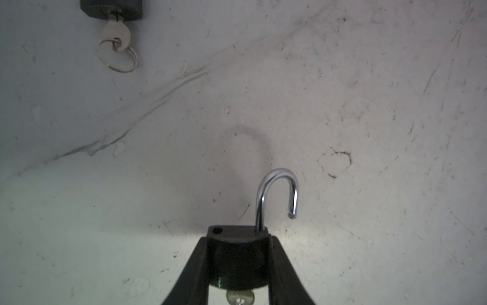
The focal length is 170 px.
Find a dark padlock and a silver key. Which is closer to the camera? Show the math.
Dark padlock: at (239, 259), depth ≈ 8.2 cm
Silver key: at (115, 30), depth ≈ 10.6 cm
Depths: 8.2 < 10.6
Closer to the camera: dark padlock
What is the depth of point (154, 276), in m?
0.123
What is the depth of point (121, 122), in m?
0.113
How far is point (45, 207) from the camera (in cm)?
11.6
